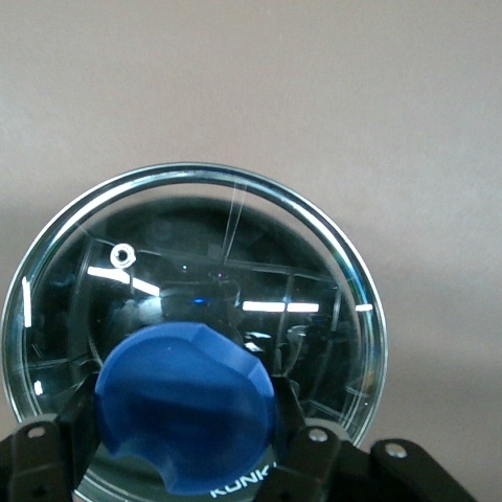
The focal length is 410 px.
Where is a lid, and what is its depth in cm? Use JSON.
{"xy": [215, 246], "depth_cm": 19.2}
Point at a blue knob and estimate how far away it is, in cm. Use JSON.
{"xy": [185, 402], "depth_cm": 13.6}
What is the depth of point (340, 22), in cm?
26.1
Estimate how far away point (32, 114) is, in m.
0.268
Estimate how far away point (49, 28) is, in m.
0.262
